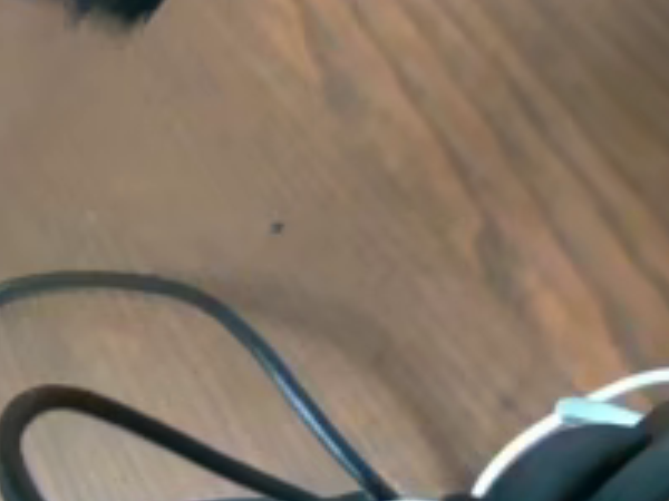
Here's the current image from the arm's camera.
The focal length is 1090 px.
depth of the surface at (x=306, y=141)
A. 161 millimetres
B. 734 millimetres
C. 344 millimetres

C

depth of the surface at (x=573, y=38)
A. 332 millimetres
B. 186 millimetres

A

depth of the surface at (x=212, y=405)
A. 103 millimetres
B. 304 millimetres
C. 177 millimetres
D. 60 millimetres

B

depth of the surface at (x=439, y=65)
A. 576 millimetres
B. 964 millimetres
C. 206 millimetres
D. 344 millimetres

D

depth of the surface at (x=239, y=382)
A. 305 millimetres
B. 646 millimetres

A

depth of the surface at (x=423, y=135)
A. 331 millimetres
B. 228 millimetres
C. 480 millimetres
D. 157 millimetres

A

